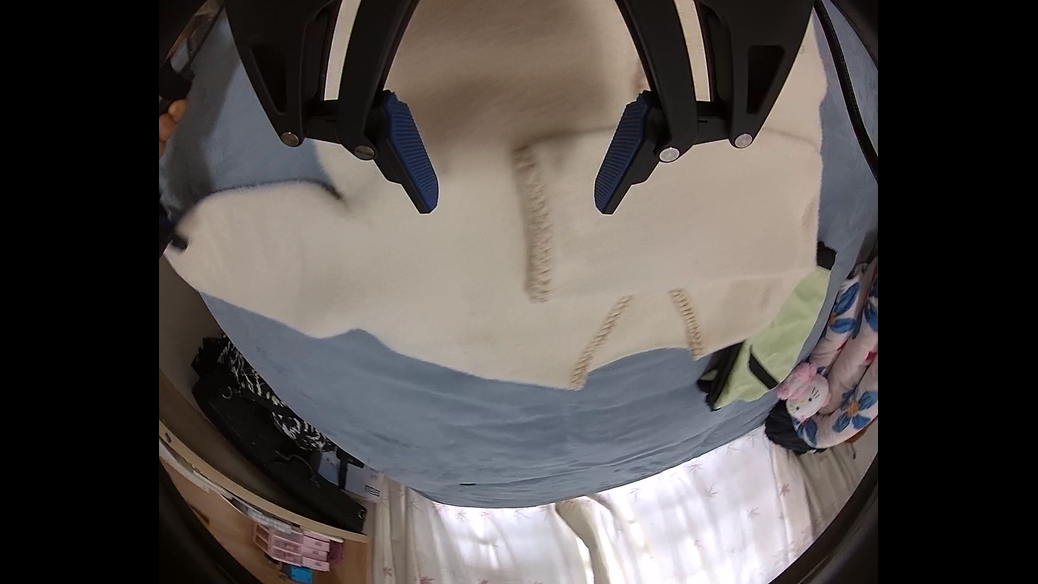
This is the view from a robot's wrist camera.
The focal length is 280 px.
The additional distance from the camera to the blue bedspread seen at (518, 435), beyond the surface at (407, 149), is 34 centimeters.
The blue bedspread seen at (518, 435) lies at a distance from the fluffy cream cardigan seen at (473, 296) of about 31 centimeters.
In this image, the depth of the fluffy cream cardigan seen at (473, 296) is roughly 24 centimeters.
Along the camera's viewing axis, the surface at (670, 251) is 23 centimeters out.
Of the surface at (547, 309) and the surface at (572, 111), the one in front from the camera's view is the surface at (572, 111).
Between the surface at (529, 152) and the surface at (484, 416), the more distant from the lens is the surface at (484, 416).
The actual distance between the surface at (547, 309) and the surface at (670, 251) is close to 13 centimeters.
